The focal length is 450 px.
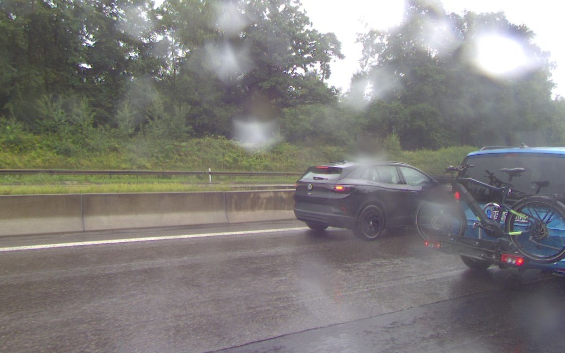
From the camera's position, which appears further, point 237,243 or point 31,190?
point 237,243

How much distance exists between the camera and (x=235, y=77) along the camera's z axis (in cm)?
5330

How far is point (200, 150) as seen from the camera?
130 feet

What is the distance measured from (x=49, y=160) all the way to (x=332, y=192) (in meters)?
29.2

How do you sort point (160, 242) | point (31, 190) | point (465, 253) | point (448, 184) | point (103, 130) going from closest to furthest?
1. point (465, 253)
2. point (448, 184)
3. point (31, 190)
4. point (160, 242)
5. point (103, 130)

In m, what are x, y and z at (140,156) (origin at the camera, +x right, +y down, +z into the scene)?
(-11.73, -1.56, 35.82)

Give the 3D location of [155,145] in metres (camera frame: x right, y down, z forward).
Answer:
(-10.98, -2.53, 37.50)

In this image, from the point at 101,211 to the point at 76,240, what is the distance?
1.38 m

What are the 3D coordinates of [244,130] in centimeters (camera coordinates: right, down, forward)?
(-494, -569, 5657)

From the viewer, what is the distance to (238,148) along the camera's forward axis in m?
42.8

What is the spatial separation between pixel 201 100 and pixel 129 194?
1852 inches

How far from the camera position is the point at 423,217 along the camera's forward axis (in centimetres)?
615

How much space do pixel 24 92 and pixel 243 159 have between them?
2124cm

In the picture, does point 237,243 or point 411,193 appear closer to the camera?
point 411,193

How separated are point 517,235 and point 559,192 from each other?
0.63 m

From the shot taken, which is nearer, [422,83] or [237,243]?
[237,243]

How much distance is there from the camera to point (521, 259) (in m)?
5.16

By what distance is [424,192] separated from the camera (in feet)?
20.3

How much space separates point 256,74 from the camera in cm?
5636

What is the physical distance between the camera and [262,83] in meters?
48.5

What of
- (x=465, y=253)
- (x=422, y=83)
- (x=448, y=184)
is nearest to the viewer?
(x=465, y=253)

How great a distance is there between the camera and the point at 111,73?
47.3 m

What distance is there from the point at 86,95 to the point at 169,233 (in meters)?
38.1
